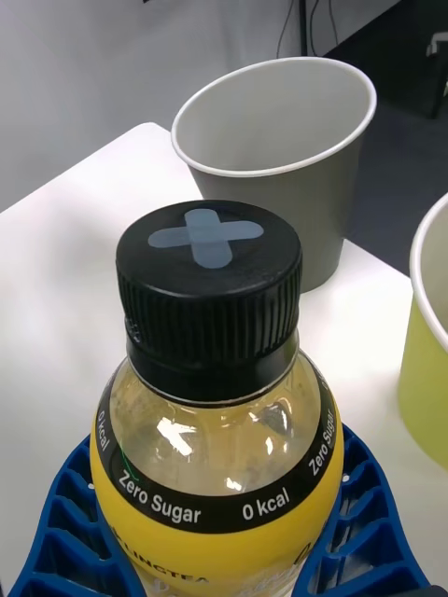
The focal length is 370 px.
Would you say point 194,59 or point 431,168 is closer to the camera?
point 431,168

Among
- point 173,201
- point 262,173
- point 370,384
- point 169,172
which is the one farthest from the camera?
point 169,172

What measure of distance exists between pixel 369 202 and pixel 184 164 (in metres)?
1.068

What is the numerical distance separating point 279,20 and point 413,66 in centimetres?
78.7

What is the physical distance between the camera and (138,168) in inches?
30.81

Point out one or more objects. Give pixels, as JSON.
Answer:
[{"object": "bottle", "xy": [219, 448]}]

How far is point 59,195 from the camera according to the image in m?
0.801

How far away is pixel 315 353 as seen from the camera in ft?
1.509

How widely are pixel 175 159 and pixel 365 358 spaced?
0.562 m

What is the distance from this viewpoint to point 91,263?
0.652 meters

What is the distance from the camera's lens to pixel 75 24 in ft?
4.606

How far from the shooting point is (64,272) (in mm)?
654

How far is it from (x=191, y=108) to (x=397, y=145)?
63.92 inches

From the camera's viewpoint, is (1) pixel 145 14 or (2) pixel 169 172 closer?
(2) pixel 169 172

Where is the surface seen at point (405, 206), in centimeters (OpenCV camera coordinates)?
(75.3, -38.7, 148.1)

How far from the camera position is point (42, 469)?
0.452 metres

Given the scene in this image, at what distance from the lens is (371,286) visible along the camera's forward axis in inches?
19.37

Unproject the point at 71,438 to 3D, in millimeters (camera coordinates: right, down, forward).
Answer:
(-191, 177, 469)
